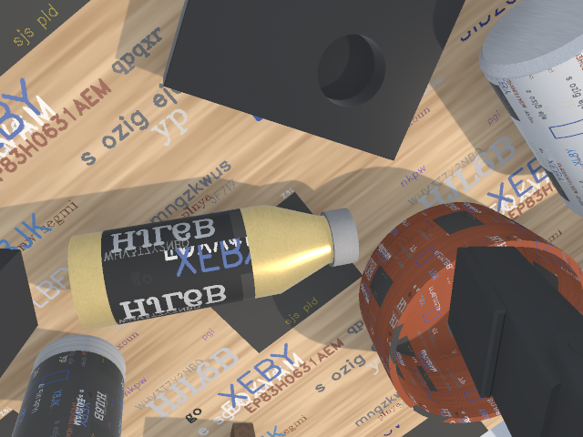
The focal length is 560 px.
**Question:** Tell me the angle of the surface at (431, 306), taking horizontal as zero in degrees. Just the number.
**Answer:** 0

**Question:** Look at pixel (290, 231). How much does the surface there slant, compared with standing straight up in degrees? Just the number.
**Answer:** 38

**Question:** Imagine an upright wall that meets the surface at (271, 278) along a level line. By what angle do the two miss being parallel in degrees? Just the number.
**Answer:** 82

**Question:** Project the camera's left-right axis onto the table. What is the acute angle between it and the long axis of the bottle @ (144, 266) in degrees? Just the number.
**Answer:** 5

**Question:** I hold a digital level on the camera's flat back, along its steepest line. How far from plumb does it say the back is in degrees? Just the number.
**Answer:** 63

